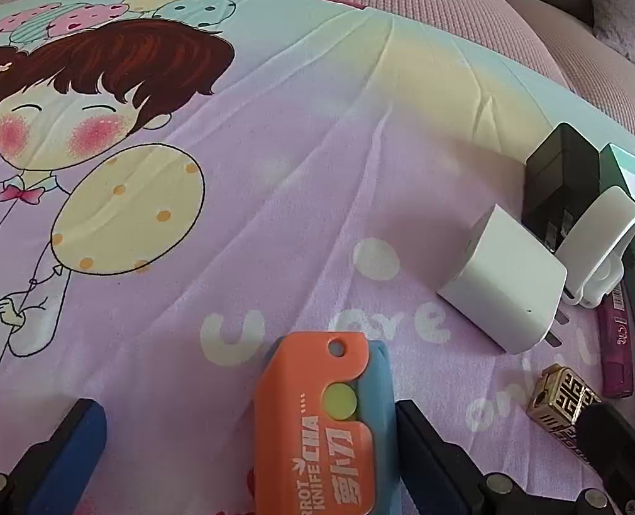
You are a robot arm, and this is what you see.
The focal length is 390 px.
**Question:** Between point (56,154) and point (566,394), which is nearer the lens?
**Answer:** That would be point (566,394).

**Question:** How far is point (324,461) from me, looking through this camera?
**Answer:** The camera is 8.6 cm from point (324,461).

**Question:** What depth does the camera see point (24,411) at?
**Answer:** Point (24,411) sits about 9.0 cm away.

